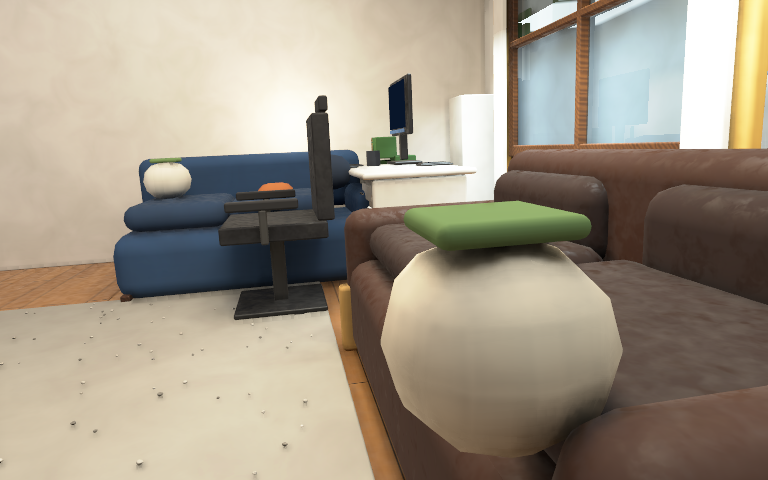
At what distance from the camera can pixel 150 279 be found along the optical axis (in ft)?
10.345

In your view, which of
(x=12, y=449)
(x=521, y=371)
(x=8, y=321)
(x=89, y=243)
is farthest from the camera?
(x=89, y=243)

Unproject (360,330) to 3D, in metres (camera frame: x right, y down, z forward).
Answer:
(-0.089, 0.342, 1.932)

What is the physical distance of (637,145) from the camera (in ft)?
8.796

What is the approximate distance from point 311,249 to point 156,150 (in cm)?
201.8

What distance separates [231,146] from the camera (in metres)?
4.505

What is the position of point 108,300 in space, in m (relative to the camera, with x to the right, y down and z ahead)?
(-1.768, 0.388, 3.283)

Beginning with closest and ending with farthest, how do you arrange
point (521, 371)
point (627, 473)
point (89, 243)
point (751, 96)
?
point (627, 473)
point (521, 371)
point (751, 96)
point (89, 243)

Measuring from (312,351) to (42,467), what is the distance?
102.9 centimetres

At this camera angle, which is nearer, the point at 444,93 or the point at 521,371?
the point at 521,371

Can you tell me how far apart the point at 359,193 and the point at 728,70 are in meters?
2.106

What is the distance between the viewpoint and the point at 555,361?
50.7cm

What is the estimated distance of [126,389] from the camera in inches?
76.95

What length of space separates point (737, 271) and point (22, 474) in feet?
6.182

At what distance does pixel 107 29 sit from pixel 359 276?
3561 mm

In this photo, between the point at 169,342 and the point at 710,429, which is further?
the point at 169,342

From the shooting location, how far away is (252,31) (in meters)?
4.380

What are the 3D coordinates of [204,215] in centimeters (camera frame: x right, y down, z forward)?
(-112.9, -15.4, 321.7)

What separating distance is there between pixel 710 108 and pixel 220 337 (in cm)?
238.8

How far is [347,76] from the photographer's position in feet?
15.066

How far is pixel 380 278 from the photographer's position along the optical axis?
6.153ft

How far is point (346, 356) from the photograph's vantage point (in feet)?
7.307

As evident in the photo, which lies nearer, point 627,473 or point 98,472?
point 627,473
